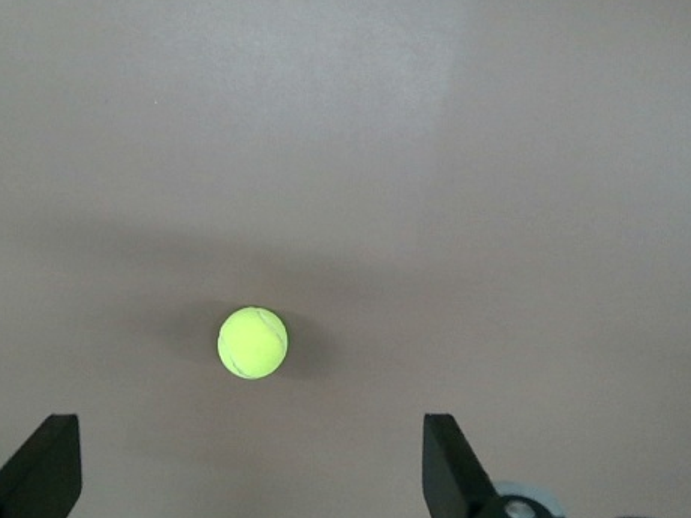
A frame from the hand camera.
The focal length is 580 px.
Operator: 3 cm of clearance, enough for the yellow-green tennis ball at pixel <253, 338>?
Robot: No.
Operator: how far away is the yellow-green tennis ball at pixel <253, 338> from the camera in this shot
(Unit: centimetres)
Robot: 52.4 cm, roughly.
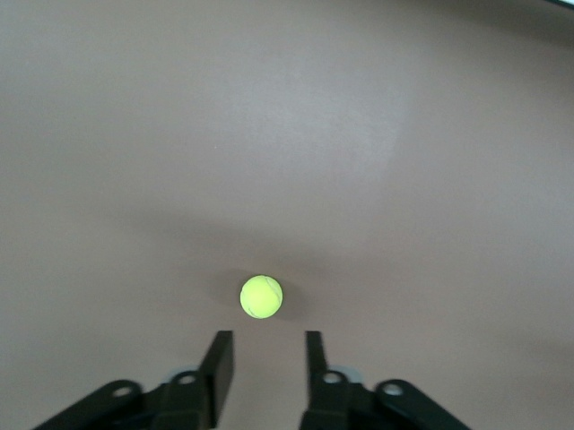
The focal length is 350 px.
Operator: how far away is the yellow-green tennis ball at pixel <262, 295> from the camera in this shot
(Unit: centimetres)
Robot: 51.6 cm, roughly.
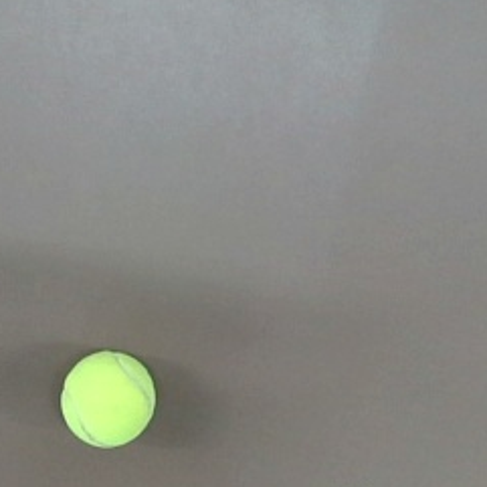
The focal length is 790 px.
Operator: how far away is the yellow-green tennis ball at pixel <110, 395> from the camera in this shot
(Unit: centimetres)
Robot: 52.2 cm, roughly.
